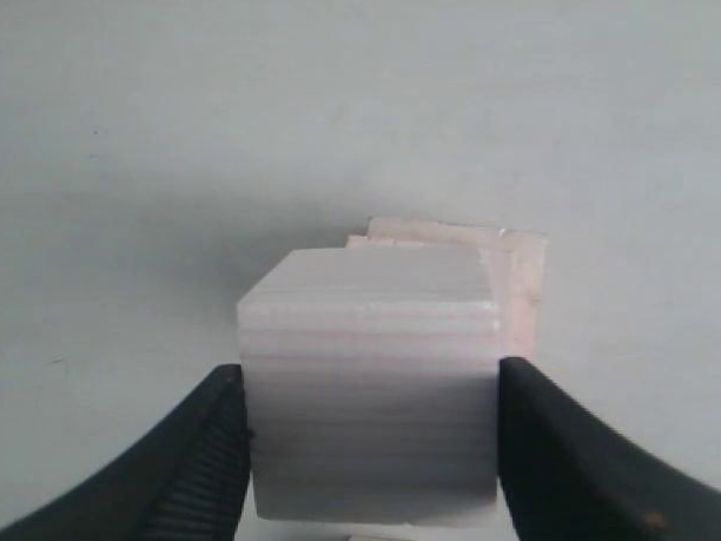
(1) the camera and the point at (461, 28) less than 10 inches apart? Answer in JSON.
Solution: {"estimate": false}
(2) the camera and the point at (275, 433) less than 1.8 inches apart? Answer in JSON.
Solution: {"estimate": false}
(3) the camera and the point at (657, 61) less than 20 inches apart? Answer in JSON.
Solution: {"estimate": true}
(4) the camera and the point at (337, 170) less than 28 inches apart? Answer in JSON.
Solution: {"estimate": true}
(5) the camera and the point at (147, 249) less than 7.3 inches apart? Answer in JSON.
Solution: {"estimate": false}
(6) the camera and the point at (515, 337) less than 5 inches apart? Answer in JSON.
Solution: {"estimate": false}
